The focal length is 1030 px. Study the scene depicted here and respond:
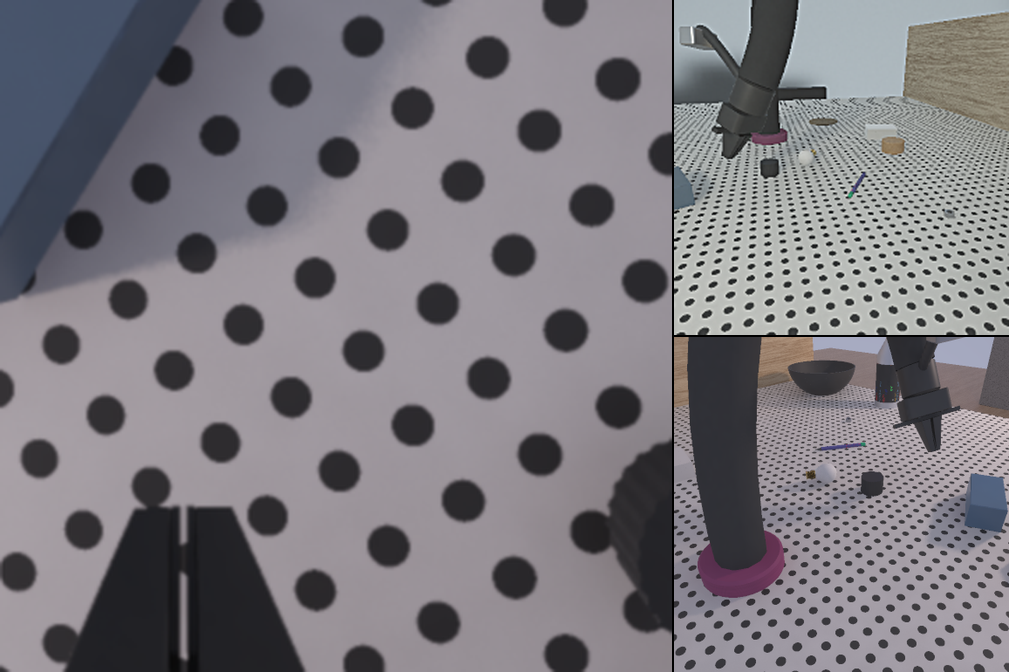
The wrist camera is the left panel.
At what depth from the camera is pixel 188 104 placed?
20.8 centimetres

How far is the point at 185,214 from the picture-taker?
21.0 centimetres

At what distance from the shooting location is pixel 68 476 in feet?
0.72

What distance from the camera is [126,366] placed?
0.21 meters

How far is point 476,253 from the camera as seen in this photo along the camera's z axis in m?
0.21

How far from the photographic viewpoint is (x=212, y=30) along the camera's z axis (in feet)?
0.68

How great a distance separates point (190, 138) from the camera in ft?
0.68

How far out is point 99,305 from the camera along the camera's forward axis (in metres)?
0.21
